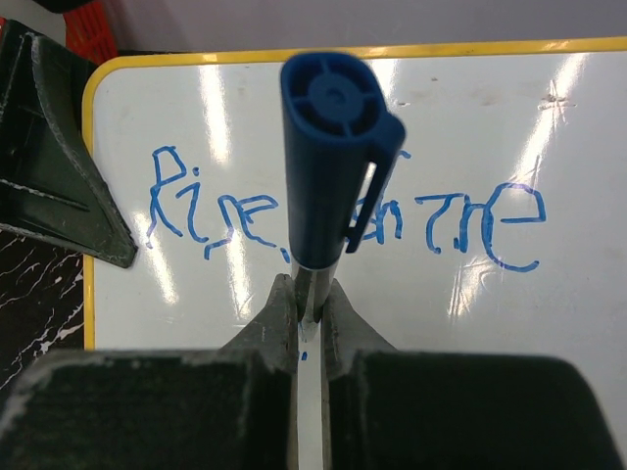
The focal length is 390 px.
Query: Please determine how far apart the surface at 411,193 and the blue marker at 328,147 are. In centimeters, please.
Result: around 14.8 centimeters
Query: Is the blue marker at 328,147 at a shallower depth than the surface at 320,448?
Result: yes
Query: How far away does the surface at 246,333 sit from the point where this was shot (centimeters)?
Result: around 9.3 centimeters
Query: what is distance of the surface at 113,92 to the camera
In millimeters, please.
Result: around 207 millimeters
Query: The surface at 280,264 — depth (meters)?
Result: around 0.197 meters
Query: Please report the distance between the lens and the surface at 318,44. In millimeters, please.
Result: around 579 millimeters
